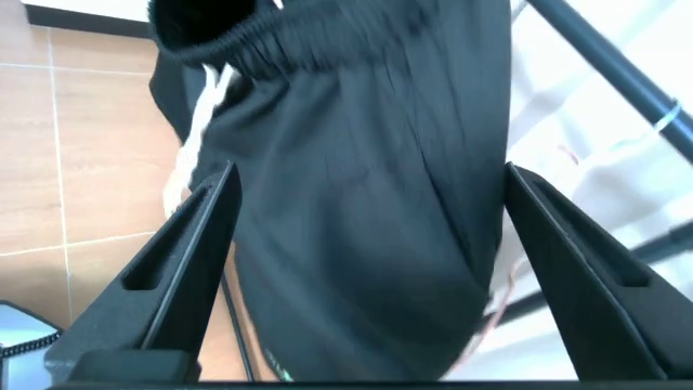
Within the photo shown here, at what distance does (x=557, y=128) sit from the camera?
597mm

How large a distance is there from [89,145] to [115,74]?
1.324ft

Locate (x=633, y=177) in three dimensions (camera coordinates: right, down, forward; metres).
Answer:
(0.445, -0.029, 0.527)

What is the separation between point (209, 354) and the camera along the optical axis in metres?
1.100

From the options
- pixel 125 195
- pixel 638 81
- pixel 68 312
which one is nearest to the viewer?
pixel 638 81

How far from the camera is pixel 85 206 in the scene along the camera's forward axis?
3.769 ft

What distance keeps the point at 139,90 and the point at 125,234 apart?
685mm

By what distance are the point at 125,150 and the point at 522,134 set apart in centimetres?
135.2

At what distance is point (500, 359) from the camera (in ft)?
2.642

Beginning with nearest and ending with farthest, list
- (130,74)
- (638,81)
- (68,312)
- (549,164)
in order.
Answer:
1. (638,81)
2. (549,164)
3. (68,312)
4. (130,74)

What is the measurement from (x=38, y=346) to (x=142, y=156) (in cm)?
79.2

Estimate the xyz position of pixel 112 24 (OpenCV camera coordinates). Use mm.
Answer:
(-1020, -756, 1511)

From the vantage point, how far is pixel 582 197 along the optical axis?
1.974 ft

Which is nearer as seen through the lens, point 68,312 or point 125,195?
point 68,312

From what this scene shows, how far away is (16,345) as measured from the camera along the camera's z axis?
71.4cm

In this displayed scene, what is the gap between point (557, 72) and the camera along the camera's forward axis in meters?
0.598

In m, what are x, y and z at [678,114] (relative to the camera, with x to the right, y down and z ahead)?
(0.270, -0.066, 0.277)

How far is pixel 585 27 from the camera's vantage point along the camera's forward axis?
320 mm

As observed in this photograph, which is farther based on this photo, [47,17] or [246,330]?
[47,17]

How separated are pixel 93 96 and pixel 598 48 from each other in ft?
5.377

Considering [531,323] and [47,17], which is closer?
[531,323]

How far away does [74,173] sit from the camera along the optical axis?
3.887ft

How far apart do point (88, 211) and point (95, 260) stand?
17.5 centimetres
